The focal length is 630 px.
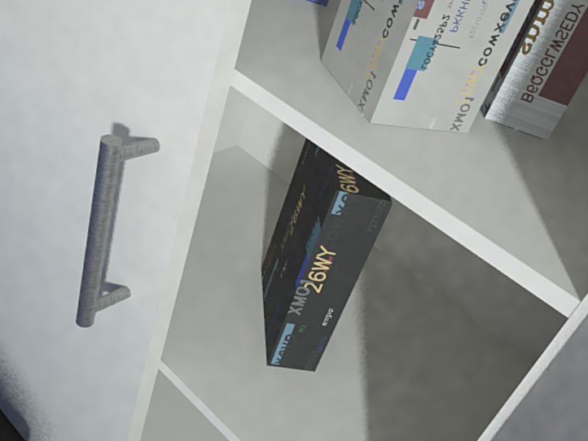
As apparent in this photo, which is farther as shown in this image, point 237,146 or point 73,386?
point 237,146

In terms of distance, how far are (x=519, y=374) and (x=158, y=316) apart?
314 millimetres

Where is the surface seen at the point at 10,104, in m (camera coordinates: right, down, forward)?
(-0.194, -0.080, 0.437)

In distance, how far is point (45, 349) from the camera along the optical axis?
20.33 inches

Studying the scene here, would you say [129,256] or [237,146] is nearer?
[129,256]

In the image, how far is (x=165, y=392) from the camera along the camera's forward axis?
0.684 metres

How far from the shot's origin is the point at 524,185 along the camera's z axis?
305 mm

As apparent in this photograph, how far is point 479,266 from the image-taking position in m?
0.555

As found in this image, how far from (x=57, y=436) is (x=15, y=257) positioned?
0.166 m

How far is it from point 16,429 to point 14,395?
0.043 m

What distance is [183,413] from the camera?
66.9cm

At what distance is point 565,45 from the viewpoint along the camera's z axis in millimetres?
332

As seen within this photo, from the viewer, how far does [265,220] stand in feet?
1.981

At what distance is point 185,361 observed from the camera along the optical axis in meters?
0.443

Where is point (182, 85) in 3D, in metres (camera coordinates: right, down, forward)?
(-0.057, -0.068, 0.321)

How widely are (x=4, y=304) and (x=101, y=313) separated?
0.152m

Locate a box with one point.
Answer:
[317,255]
